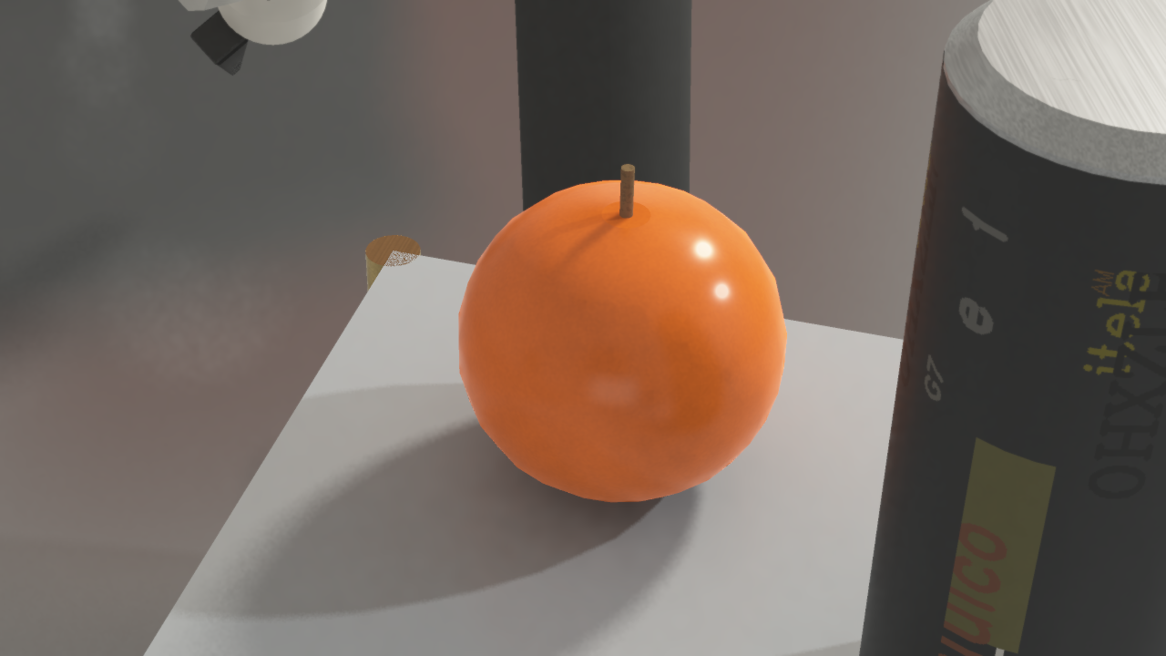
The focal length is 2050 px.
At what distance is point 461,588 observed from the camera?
381mm

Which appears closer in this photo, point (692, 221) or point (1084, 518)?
point (1084, 518)

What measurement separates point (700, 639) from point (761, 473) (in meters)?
0.048

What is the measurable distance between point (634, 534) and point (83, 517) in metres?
0.762

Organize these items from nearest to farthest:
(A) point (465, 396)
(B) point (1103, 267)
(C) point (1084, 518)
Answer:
(B) point (1103, 267)
(C) point (1084, 518)
(A) point (465, 396)

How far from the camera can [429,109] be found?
1.446m

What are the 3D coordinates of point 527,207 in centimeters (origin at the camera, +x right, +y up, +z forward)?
(-2.4, 5.2, 88.0)

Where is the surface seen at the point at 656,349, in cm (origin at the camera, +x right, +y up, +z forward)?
(1.3, -0.4, 36.4)

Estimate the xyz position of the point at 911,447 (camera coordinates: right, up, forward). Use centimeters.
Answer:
(4.9, -1.8, 30.7)

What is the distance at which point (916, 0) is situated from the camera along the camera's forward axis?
1590 millimetres

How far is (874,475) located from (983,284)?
135 mm

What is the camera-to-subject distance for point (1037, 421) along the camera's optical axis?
284mm

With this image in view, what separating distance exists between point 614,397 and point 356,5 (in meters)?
1.243

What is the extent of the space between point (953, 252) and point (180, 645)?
0.164 metres

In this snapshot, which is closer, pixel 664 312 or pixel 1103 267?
pixel 1103 267

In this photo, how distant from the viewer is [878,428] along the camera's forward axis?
1.380 ft

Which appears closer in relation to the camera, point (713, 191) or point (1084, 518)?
point (1084, 518)

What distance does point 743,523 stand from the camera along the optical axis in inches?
15.62

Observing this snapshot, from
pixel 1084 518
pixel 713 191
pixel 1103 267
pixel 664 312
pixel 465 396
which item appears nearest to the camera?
pixel 1103 267

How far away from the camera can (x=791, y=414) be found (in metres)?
0.424

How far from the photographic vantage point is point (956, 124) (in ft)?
0.899

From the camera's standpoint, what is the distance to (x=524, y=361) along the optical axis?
0.369 m

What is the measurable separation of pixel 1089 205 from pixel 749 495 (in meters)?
0.153
